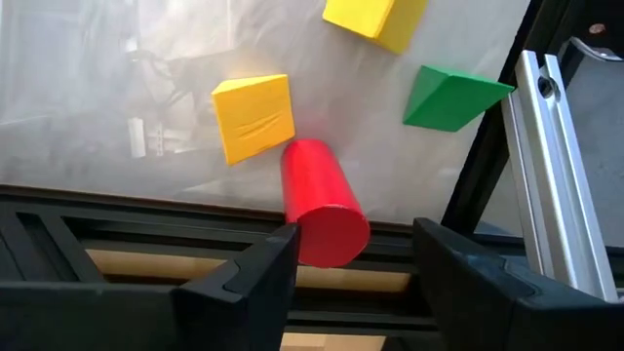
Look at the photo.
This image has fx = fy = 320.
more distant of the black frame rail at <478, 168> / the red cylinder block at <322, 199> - The black frame rail.
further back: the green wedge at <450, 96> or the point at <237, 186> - The point at <237, 186>.
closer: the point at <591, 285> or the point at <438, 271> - The point at <438, 271>.
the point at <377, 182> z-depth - 16.9 cm.
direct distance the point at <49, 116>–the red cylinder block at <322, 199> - 13.3 cm.
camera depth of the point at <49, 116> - 14.4 cm.
